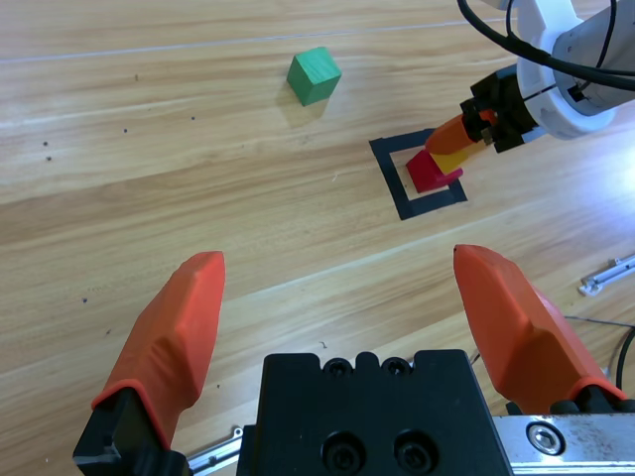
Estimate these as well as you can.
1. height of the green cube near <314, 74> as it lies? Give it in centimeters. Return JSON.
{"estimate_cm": 4.1}
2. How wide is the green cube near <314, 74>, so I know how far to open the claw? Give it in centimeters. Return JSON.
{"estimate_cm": 5.4}
